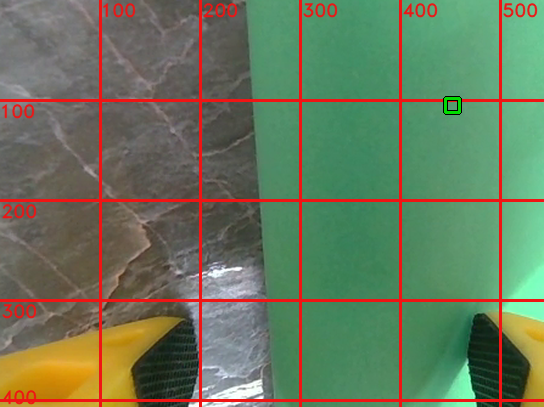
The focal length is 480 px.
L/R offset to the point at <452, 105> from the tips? right by 2.1 centimeters
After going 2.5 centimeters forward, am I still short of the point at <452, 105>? no
